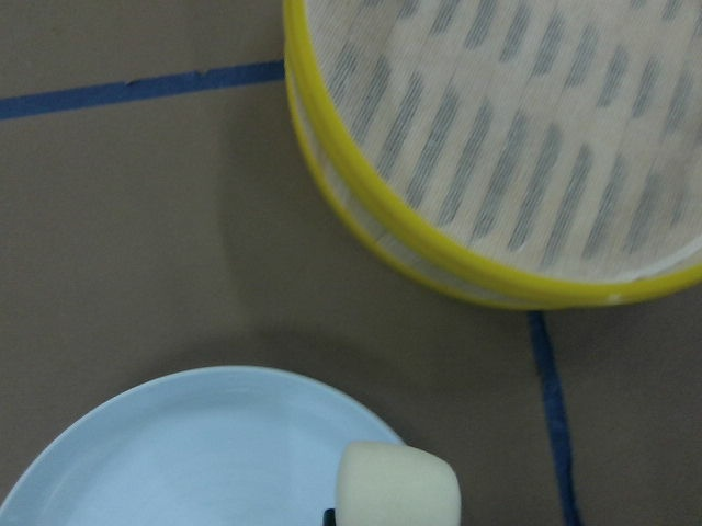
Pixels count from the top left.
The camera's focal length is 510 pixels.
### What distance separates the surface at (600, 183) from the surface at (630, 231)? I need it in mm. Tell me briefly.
~24 mm

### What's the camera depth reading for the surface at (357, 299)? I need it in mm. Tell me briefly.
Somewhere near 227 mm.

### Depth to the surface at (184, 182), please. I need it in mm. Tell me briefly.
Estimated at 227 mm.

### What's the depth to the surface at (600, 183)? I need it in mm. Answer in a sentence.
The camera is 217 mm from the surface at (600, 183).

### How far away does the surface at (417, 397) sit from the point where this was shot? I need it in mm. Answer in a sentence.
That's 225 mm.

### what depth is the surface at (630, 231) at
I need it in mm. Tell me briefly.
Depth: 213 mm.

